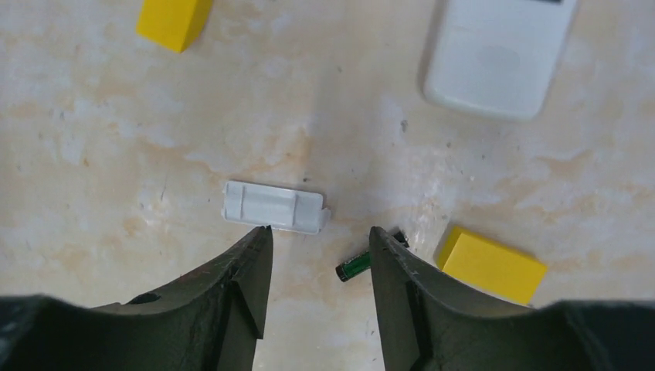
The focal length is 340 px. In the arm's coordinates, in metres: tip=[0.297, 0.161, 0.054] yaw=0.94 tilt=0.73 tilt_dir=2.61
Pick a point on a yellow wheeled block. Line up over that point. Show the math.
Yellow wheeled block: at (492, 267)
Spot straight below the gripper: (326, 214)
Offset right in the picture ~ 0.088 m
Offset up in the picture ~ -0.025 m
Picture right, in the arm's axes = (cos(yaw), sin(yaw)) = (cos(0.94), sin(0.94)) = (0.590, 0.808)
Picture up, in the arm's axes = (-sin(yaw), cos(yaw)) = (-0.808, 0.590)
Move = offset right * picture right + offset up * picture up = 0.088 * (0.590, 0.808) + (-0.025) * (-0.808, 0.590) = (0.072, 0.056) m
Goal = tip + move = (0.297, 0.161) + (0.072, 0.056) = (0.369, 0.217) m
Length of the move = sqrt(0.072**2 + 0.056**2) = 0.091 m
Lined up to begin with (within 0.02 m)? 0.091 >= 0.02, so no
